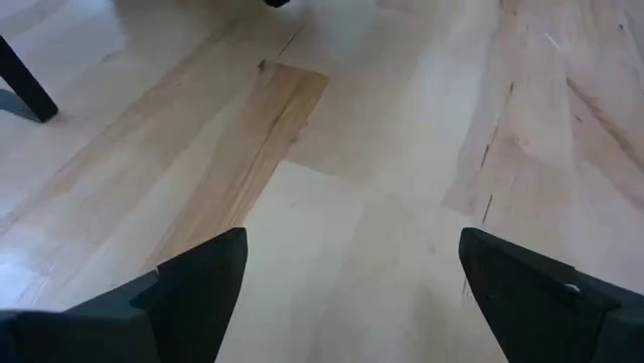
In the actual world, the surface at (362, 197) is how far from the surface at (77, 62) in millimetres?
About 194 mm apart.
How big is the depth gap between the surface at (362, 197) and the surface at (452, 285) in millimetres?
It's 23 mm farther away.
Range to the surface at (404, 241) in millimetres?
The camera is 135 mm from the surface at (404, 241).
